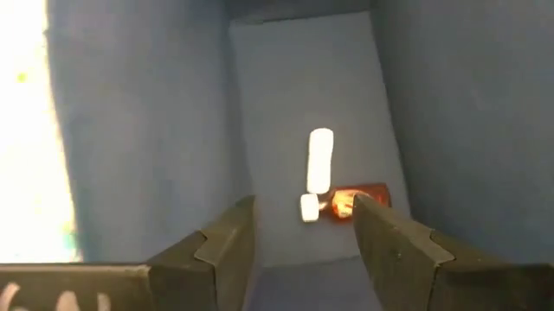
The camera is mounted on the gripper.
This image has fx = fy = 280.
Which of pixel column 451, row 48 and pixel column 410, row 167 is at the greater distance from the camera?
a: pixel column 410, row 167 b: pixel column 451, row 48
a
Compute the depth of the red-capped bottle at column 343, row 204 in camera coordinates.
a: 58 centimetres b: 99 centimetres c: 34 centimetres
c
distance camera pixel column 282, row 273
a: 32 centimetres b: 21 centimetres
a
